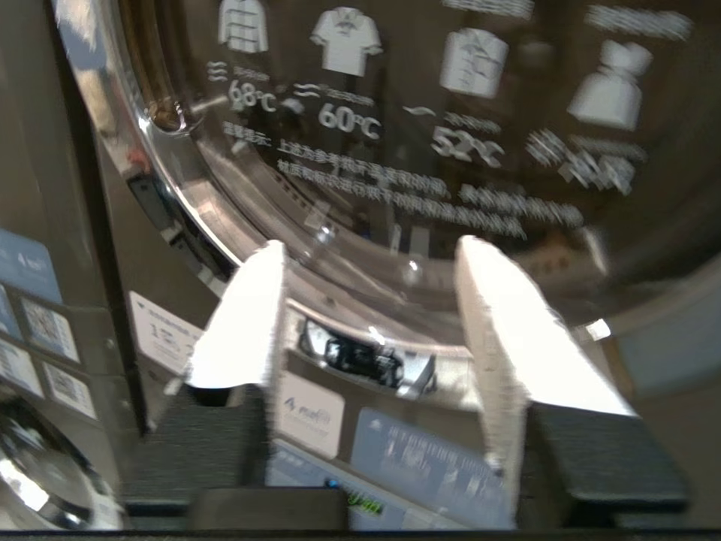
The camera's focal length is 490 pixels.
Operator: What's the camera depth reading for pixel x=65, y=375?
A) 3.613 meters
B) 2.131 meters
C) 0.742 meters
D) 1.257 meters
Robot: C
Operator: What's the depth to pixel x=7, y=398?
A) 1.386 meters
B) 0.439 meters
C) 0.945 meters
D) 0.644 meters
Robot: C
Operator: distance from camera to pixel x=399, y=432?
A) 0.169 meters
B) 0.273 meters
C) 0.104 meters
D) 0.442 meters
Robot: D
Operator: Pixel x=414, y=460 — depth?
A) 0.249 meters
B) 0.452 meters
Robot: B
